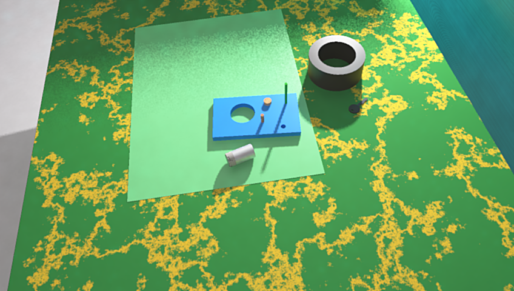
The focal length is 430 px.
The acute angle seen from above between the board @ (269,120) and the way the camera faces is 88°.
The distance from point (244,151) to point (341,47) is 319 mm.
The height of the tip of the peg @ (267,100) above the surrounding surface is 7 mm.
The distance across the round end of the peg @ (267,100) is 15 mm.
